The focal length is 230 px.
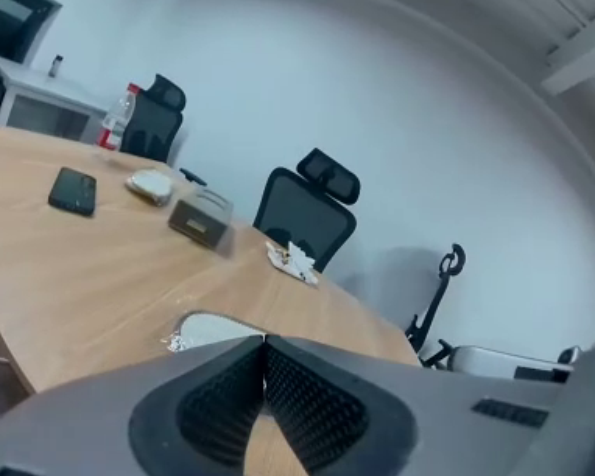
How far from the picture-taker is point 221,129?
160.5 centimetres

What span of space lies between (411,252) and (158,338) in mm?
1698

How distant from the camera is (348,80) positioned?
1492mm

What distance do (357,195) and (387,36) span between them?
1354 millimetres

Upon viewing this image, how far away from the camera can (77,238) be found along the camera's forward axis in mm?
231

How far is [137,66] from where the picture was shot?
1.519 meters

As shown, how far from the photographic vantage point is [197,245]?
18.01 inches

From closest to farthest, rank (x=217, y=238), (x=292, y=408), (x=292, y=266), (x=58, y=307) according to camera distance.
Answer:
(x=292, y=408) < (x=58, y=307) < (x=217, y=238) < (x=292, y=266)

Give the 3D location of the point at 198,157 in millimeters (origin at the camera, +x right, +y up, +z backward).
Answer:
(-752, 622, -1642)

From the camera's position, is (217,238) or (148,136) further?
(148,136)

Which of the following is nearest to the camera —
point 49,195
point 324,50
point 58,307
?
point 58,307

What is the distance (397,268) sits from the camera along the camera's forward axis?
163.6 cm

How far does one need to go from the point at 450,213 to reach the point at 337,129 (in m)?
0.996

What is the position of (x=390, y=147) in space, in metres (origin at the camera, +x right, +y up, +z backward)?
(0.652, 0.617, -1.539)

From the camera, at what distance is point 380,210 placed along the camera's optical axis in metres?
1.602

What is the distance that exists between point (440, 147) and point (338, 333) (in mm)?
1591

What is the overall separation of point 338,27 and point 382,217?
4.874 ft

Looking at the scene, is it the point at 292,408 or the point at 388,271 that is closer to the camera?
the point at 292,408

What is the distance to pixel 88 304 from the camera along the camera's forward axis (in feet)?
0.584

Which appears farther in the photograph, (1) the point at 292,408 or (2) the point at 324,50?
(2) the point at 324,50

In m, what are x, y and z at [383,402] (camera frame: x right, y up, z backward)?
(0.026, -0.046, -0.059)

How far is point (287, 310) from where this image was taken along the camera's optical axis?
0.464 m

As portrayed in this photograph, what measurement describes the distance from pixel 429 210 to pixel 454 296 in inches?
25.66
